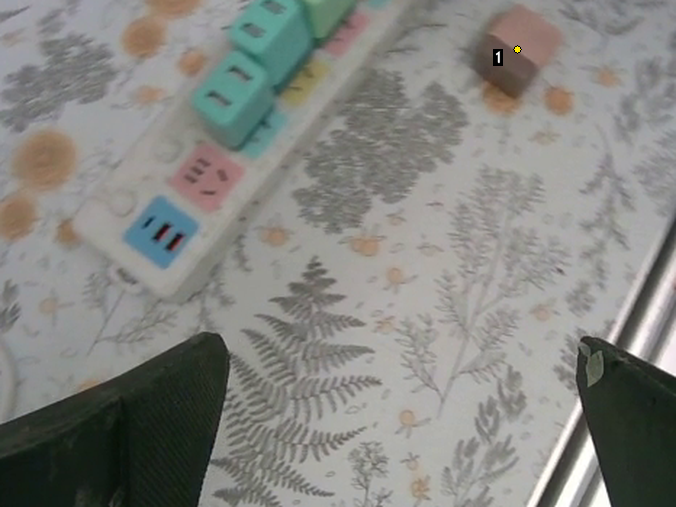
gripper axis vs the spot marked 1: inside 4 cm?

no

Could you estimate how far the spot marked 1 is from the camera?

about 36.2 cm

